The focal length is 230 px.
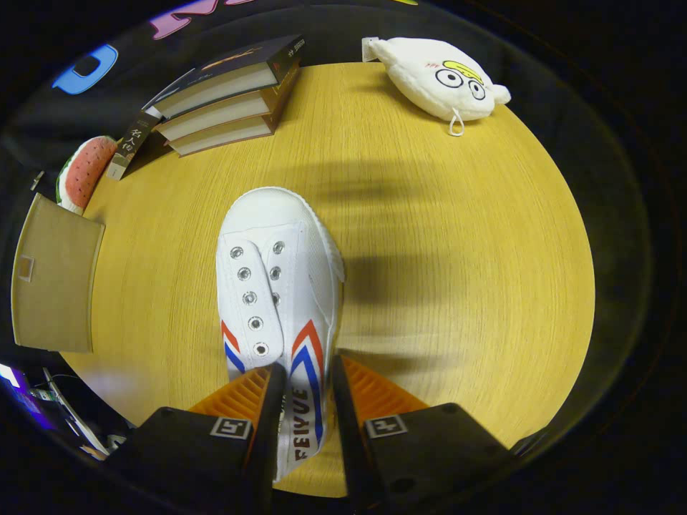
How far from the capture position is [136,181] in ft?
0.944

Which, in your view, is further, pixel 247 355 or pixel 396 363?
pixel 396 363

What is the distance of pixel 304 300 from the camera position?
132 millimetres

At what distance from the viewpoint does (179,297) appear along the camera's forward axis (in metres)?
0.197

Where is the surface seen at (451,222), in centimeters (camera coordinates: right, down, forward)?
(9.1, -3.3, 18.1)

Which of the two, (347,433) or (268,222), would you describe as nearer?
(347,433)

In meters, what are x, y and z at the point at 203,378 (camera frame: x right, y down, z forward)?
(-0.129, 0.134, 0.166)

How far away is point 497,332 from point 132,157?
55.9cm

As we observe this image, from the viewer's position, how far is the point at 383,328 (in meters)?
0.163

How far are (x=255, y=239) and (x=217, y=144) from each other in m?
0.237

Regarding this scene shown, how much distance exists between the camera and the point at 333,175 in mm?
213

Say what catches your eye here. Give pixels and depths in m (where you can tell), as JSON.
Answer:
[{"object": "watermelon-slice plush", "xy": [86, 172]}, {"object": "white plush toy", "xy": [440, 79]}, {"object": "tan storage box", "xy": [54, 279]}, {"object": "white canvas shoe", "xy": [275, 243], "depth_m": 0.143}, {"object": "round wooden table", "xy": [455, 287], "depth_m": 0.164}]

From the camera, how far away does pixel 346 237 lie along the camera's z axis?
0.190m

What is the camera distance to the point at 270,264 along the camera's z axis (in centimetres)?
13.9

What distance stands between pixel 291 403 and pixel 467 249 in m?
0.179

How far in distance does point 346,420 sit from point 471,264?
0.153 meters

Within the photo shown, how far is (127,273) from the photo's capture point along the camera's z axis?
0.222m

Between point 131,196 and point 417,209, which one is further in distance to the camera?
point 131,196
